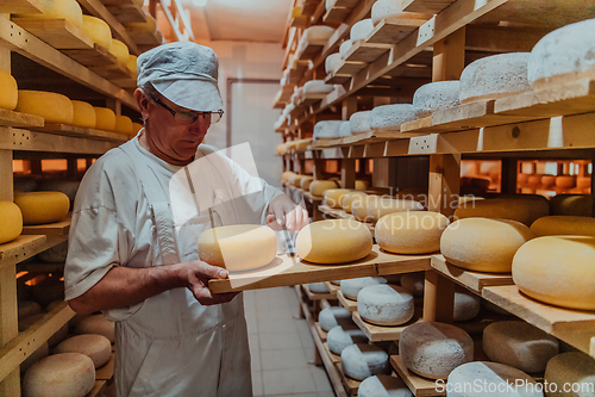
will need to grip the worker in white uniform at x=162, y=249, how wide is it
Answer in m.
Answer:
Approximately 0.555 m.
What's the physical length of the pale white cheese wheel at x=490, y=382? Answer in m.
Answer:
I make the pale white cheese wheel at x=490, y=382 about 0.197 m.
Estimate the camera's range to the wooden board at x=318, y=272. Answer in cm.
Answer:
Maybe 103.2 cm.
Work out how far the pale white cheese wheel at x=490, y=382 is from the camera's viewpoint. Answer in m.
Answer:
About 1.004 m.
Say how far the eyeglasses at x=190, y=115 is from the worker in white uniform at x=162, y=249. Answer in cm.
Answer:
33.0 cm
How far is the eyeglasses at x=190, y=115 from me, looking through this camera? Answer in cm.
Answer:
Maybe 115.0 cm.
